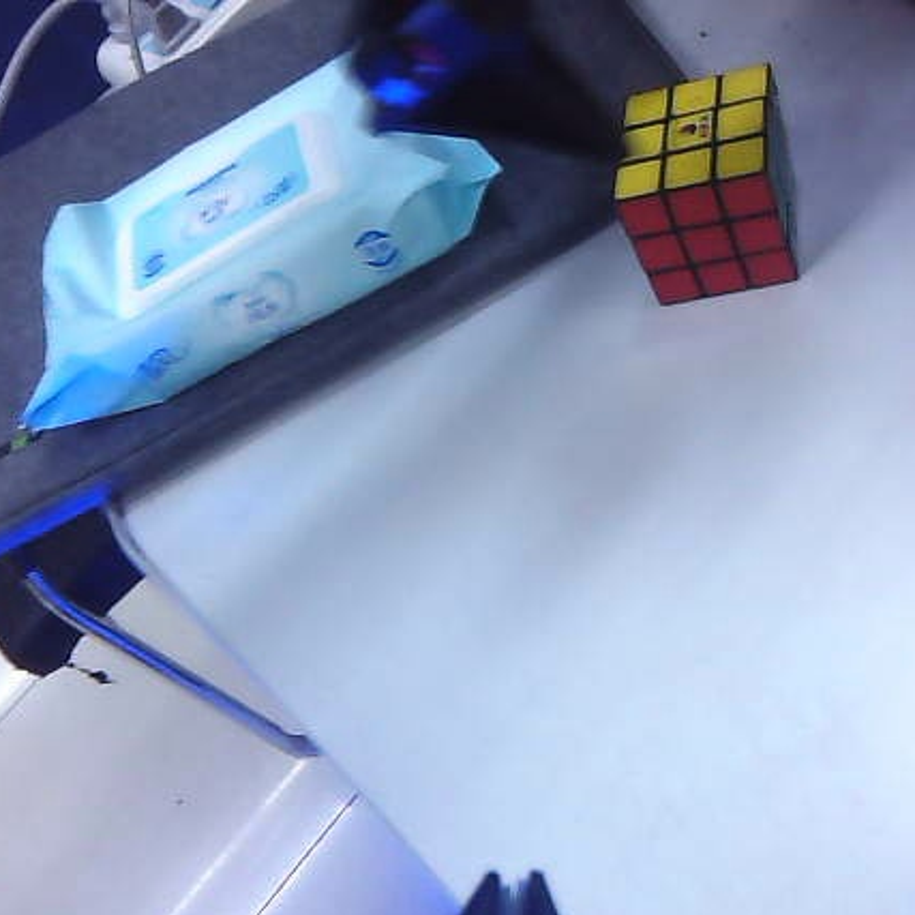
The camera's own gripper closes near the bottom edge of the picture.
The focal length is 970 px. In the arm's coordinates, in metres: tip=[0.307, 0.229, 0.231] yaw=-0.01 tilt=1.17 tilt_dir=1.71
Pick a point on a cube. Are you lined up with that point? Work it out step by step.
Cube: pixel (706, 183)
Going straight down, the gripper lands: below the picture
Offset right in the picture ≈ -0.004 m
Offset up in the picture ≈ 0.271 m
Picture right, in the arm's axes = (cos(yaw), sin(yaw)) = (cos(-0.01), sin(-0.01)) = (1.000, -0.010)
Picture up, in the arm's axes = (-sin(yaw), cos(yaw)) = (0.010, 1.000)
Move = offset right · picture right + offset up · picture up = -0.004 · (1.000, -0.010) + 0.271 · (0.010, 1.000) = (-0.001, 0.271) m
New position = tip + move = (0.307, 0.229) + (-0.001, 0.271) = (0.306, 0.500) m
Length of the move = √((-0.001)² + 0.271²) = 0.271 m
Lined up (within 0.02 m)? 0.271 ≥ 0.02, so no
